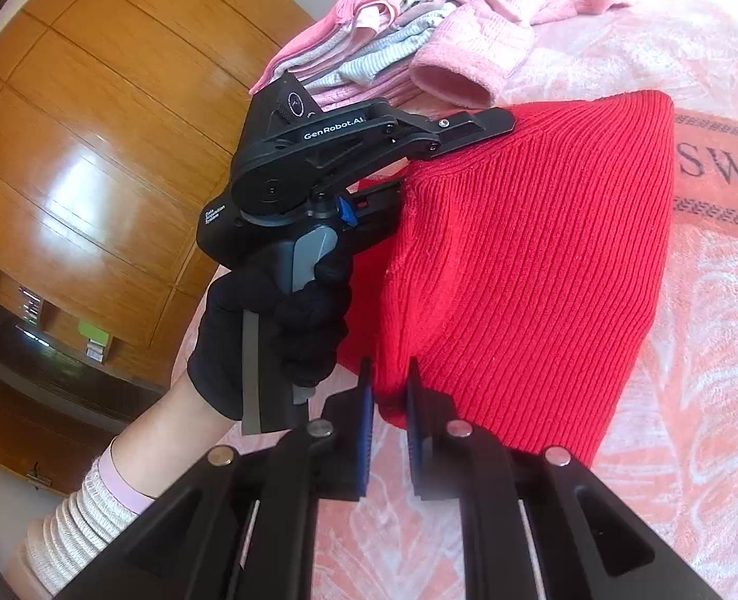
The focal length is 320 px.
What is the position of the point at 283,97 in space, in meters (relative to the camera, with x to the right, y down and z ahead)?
(-0.055, -0.123, 0.163)

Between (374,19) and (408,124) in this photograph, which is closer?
(408,124)

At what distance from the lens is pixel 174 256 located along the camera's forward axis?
145.6 centimetres

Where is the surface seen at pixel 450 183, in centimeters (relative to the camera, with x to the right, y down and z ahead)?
(4.0, -5.8, 14.7)

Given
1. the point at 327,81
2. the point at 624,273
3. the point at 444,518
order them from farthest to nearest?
the point at 327,81
the point at 444,518
the point at 624,273

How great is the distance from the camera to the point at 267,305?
0.161 m

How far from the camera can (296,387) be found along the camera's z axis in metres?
0.160

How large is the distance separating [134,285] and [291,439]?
1737mm

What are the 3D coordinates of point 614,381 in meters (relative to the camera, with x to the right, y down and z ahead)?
(0.112, 0.039, 0.112)

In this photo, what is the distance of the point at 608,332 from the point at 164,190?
1786 millimetres

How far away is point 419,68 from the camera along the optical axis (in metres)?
0.313

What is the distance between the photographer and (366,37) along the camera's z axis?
0.350 m

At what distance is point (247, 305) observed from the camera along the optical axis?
16.3 centimetres

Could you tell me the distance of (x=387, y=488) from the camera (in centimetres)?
21.6

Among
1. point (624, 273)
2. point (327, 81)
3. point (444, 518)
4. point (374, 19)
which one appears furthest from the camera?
point (327, 81)

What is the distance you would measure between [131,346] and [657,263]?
6.697ft

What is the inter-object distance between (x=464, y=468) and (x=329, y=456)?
0.113ft

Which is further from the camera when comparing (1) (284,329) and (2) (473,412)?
(1) (284,329)

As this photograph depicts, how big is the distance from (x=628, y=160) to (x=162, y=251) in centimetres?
178.1

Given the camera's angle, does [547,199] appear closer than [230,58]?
Yes

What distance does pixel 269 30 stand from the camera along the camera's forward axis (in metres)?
1.398

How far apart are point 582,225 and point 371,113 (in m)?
0.112

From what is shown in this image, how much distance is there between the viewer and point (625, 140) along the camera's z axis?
12.5 cm
